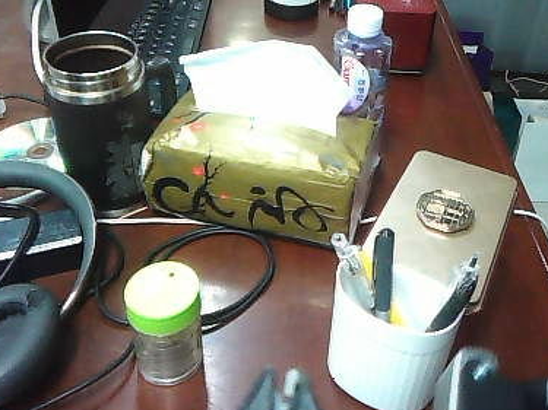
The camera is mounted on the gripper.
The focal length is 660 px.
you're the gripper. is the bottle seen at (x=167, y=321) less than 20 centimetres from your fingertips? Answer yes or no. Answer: No.
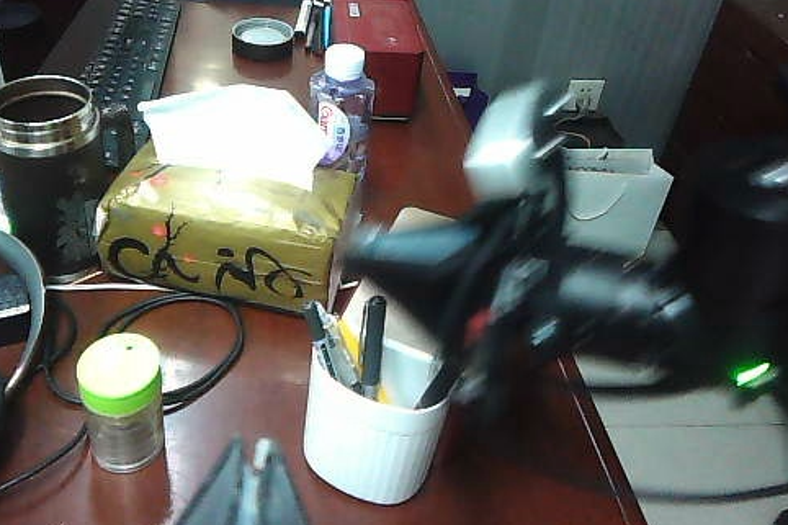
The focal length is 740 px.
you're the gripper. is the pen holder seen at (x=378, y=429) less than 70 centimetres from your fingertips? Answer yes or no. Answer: Yes.
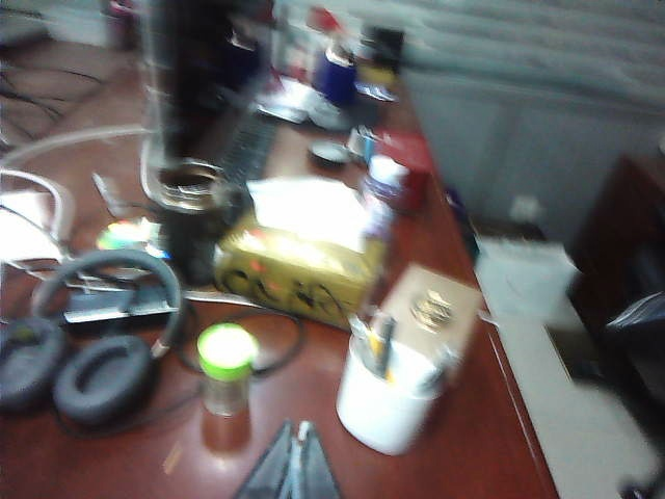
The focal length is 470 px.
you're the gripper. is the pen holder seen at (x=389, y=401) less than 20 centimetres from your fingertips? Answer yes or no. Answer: No.
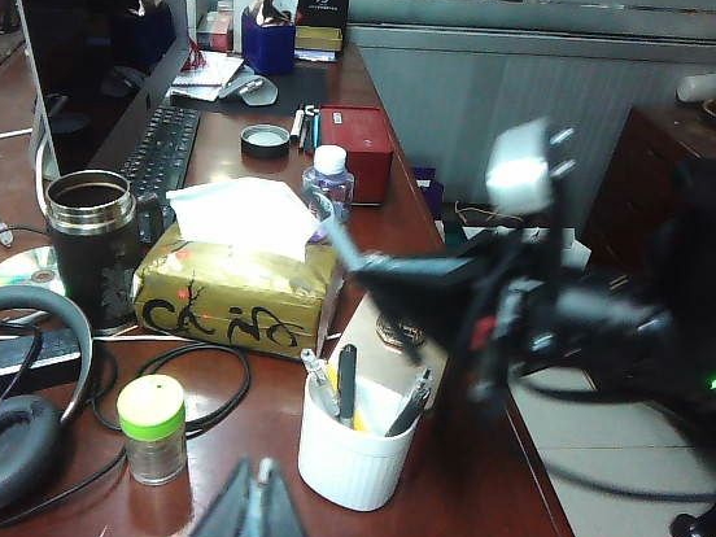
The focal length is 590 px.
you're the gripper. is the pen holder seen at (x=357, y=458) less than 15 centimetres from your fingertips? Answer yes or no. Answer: No.
